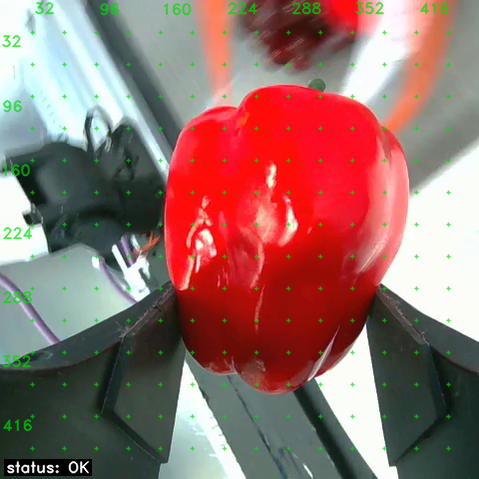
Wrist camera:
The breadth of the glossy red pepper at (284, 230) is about 0.072 metres.
